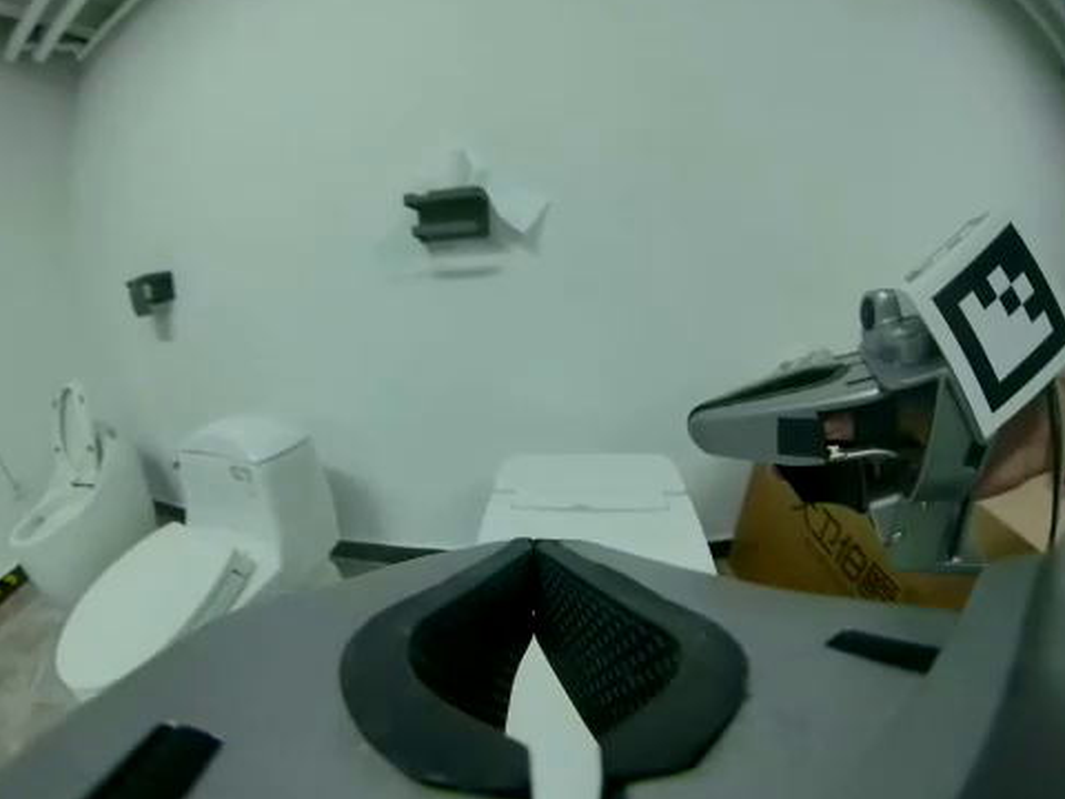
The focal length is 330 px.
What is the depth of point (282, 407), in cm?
87.7
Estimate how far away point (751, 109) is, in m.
0.583
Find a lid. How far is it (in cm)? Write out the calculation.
Position in the image: (584, 493)
Edge pixels: (495, 481), (680, 481)
Apparent size = 680 - 495 = 185 px
Real size ≈ 38.7 cm
Distance from the camera = focal length * real size / apparent size = 330 * 38.7 / 185 = 69.0 cm
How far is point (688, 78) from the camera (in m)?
0.577
